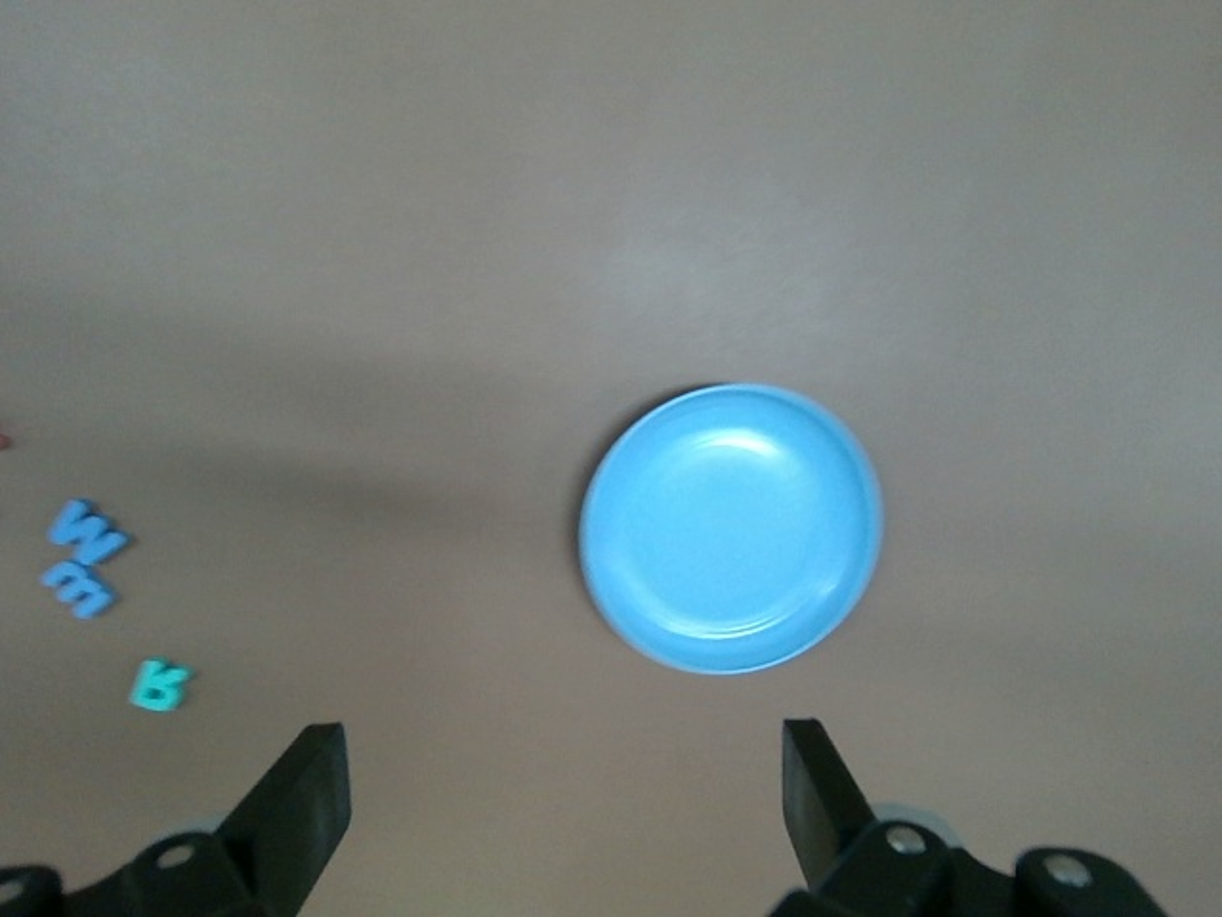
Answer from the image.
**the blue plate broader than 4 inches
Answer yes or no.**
yes

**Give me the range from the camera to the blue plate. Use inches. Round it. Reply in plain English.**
Roughly 20 inches from the viewpoint.

